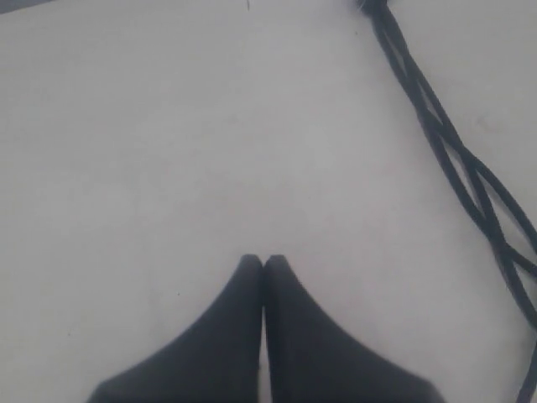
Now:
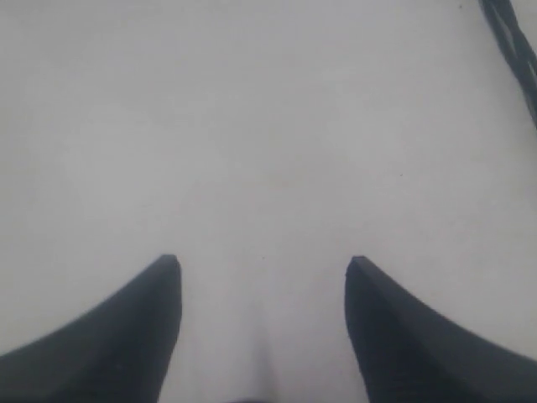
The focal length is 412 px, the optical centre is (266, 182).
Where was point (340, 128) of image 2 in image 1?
[252, 154]
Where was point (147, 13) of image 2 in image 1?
[56, 51]
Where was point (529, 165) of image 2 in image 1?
[423, 177]
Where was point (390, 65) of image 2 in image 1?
[296, 90]
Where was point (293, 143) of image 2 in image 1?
[207, 172]
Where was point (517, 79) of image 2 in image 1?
[409, 98]
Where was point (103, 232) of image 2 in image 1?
[15, 280]
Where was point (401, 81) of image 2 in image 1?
[307, 106]
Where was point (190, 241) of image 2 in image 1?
[107, 281]
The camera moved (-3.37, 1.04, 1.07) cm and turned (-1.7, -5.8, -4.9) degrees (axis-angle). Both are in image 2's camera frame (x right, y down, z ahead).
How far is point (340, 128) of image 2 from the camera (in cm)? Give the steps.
Same point in image 1: (252, 154)
Lens distortion: small
With the camera's turn undone = (252, 154) rotated by (1.7, 5.8, 4.9) degrees = (297, 142)
Disparity in x = 297 − 340 = -43 px
Pixels from centre = 297 − 266 = 31 px
Depth = (focal length × move right − pixels from centre × move ahead) ÷ disparity = (412 × (-3.37) − 31 × 1.07) ÷ (-43) = (-1388.44 − 33.17) ÷ (-43) = -1421.61 ÷ (-43) = 33.1 cm
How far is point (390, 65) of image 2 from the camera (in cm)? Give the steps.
Same point in image 1: (296, 90)
Lens distortion: small
With the camera's turn undone = (296, 90) rotated by (1.7, 5.8, 4.9) degrees = (347, 81)
Disparity in x = 347 − 390 = -43 px
Pixels from centre = 347 − 266 = 81 px
Depth = (focal length × move right − pixels from centre × move ahead) ÷ disparity = (412 × (-3.37) − 81 × 1.07) ÷ (-43) = (-1388.44 − 86.67) ÷ (-43) = -1475.11 ÷ (-43) = 34.3 cm
